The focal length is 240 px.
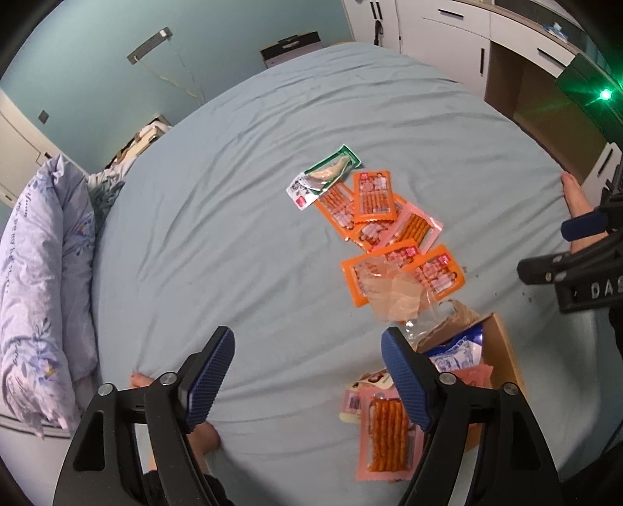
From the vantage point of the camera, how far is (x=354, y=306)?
0.302 meters

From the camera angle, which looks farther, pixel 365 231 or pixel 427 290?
pixel 365 231

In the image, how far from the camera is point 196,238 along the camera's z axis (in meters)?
0.430

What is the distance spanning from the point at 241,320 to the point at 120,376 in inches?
13.98

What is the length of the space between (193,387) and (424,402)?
7.9 centimetres

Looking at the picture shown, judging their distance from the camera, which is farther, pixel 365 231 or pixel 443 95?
pixel 443 95

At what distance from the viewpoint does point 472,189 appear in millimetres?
309

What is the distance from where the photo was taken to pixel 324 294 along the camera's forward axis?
12.60 inches

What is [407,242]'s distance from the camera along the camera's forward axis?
1.014ft

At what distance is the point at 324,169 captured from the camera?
15.58 inches

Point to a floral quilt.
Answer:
(42,280)

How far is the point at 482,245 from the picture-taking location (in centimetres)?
27.6

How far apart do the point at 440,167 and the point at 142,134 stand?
5.356 ft

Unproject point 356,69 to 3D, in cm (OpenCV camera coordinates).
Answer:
(14.1, -58.6, 52.6)

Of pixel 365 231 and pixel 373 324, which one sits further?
pixel 365 231

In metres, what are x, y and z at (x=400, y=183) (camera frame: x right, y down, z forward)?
(0.146, -0.133, 0.350)

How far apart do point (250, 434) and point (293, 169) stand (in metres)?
0.447

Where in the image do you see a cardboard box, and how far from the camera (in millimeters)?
[504, 350], 174 millimeters

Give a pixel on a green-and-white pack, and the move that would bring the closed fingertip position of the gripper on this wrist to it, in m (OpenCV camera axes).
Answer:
(331, 171), offset (0.039, -0.196, 0.256)

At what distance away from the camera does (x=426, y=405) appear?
62 mm
